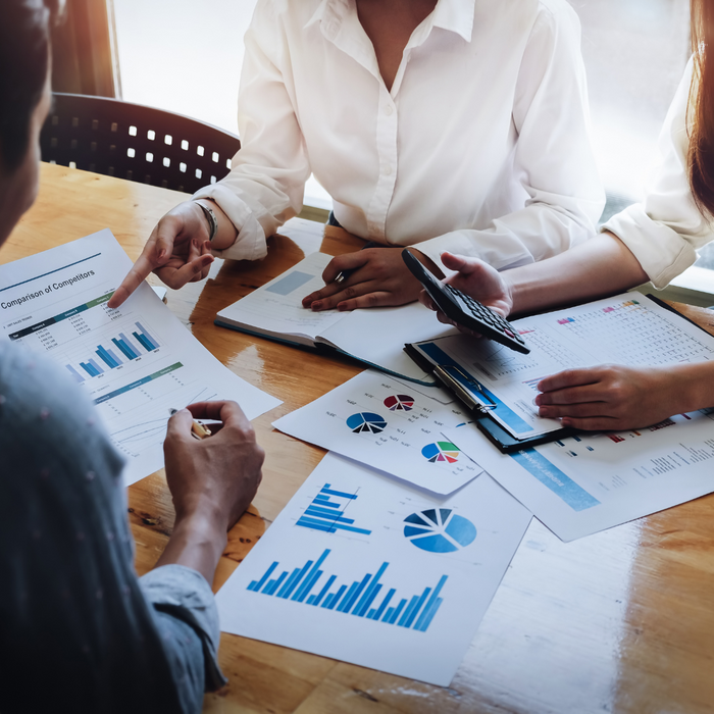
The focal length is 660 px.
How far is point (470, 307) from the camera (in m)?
0.83
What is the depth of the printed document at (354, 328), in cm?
95.0
